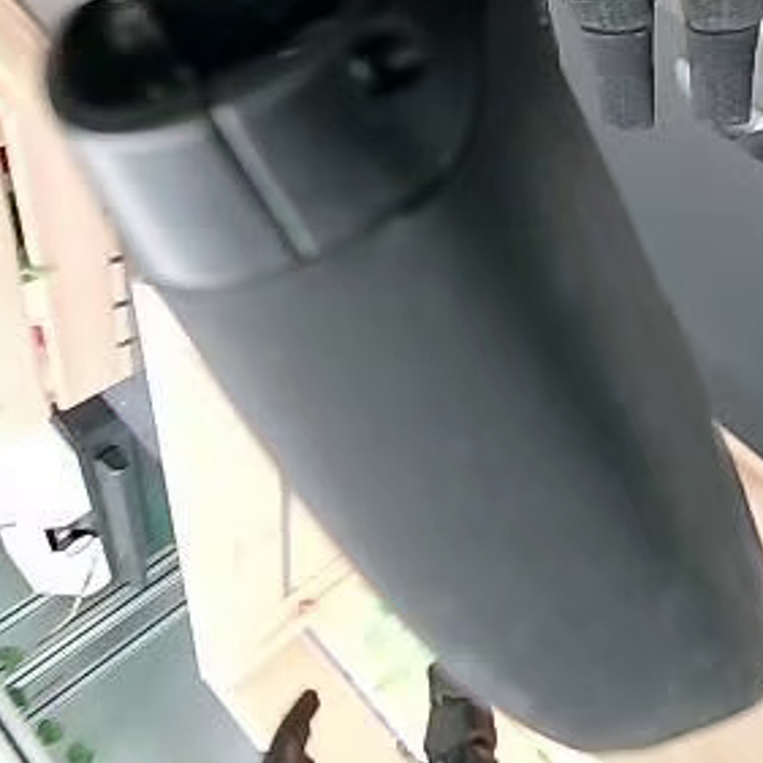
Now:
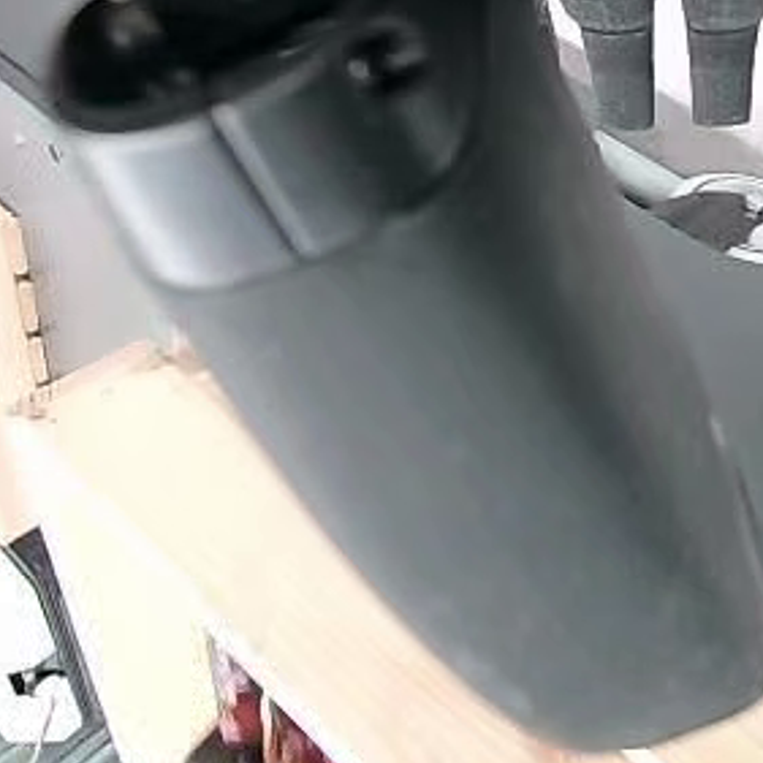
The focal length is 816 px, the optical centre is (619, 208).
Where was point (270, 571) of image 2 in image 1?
hidden
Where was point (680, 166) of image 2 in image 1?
[759, 100]
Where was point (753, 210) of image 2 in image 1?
out of view
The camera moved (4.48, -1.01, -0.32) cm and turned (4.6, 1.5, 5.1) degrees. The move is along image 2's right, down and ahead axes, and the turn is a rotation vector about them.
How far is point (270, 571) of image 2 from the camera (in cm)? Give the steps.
Same point in image 1: hidden, so can't triangulate
Estimated depth: about 34.4 cm
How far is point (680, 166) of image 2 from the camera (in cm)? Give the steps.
Same point in image 1: (759, 100)
Lens distortion: small
Corrected for the turn = (759, 100) rotated by (-4.6, -1.5, -5.1) degrees = (729, 155)
Parallax in x = 729 - 680 = 49 px
Pixels from centre = 729 - 619 = 110 px
Depth = (focal length * move right - pixels from centre * move ahead) / parallax = (816 * 4.48 - 110 * (-0.32)) / 49 = (3655.68 - (-35.2)) / 49 = 3690.88 / 49 = 75.3 cm
